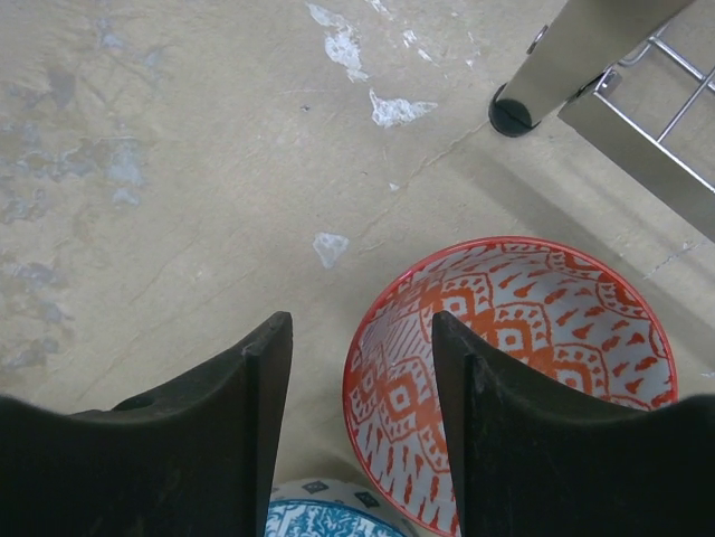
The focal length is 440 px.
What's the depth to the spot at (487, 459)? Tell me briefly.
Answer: I'd say 8.2 centimeters.
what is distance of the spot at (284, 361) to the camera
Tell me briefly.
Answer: Approximately 13.2 centimeters.
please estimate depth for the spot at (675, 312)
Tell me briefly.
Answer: Approximately 20.3 centimeters.
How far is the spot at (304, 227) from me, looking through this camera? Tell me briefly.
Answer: I'd say 21.3 centimeters.
